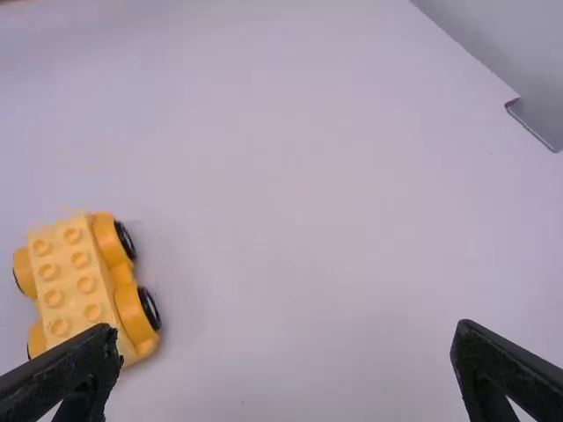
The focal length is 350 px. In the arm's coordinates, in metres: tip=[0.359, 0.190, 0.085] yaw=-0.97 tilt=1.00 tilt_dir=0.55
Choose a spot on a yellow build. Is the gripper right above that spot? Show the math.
Yellow build: pixel (73, 267)
Spot straight below the gripper: (269, 382)
Offset right in the picture ≈ -0.104 m
Offset up in the picture ≈ 0.050 m
Picture right, in the arm's axes = (cos(yaw), sin(yaw)) = (cos(-0.97), sin(-0.97)) = (0.565, -0.825)
Picture up, in the arm's axes = (-sin(yaw), cos(yaw)) = (0.825, 0.565)
Move = offset right × picture right + offset up × picture up = -0.104 × (0.565, -0.825) + 0.050 × (0.825, 0.565) = (-0.018, 0.114) m
New position = tip + move = (0.359, 0.190) + (-0.018, 0.114) = (0.341, 0.304) m
Length of the move = √((-0.018)² + 0.114²) = 0.115 m
Lined up (within 0.02 m)? 0.115 ≥ 0.02, so no
